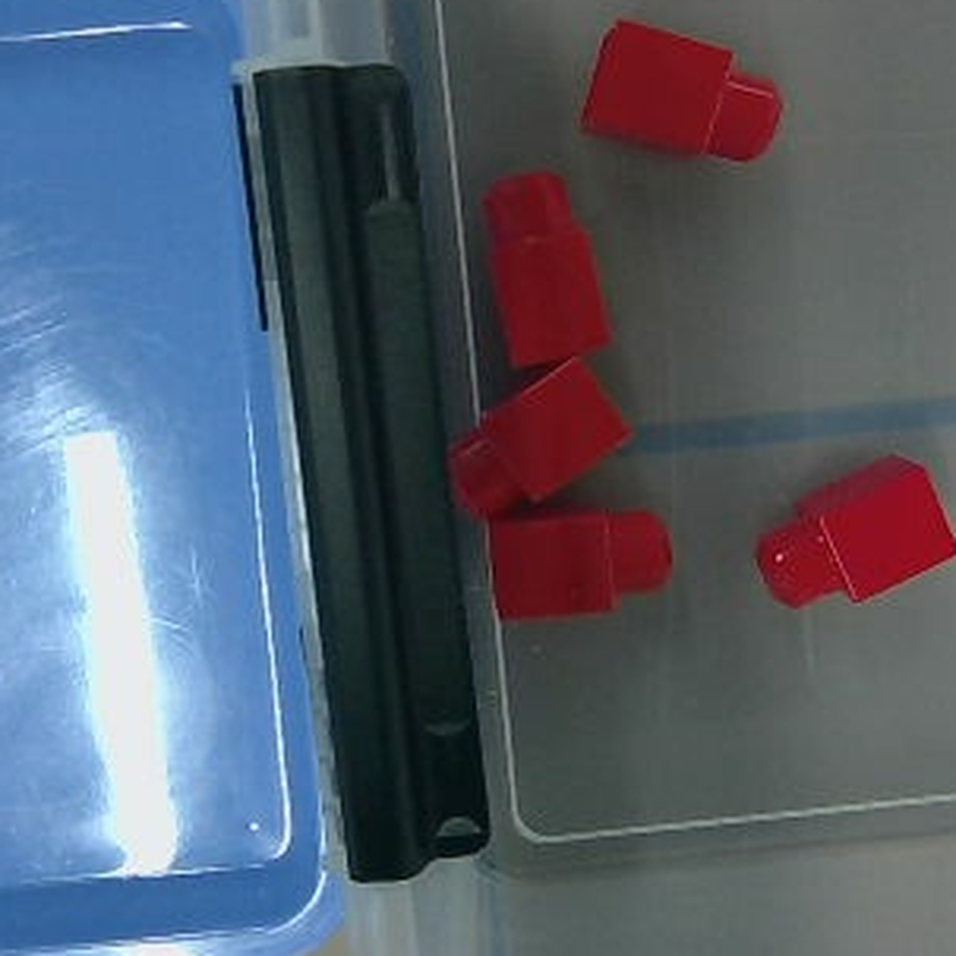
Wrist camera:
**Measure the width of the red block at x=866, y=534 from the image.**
approximately 3.6 cm

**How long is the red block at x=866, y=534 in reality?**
approximately 5.8 cm

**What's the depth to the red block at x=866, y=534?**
approximately 46.0 cm

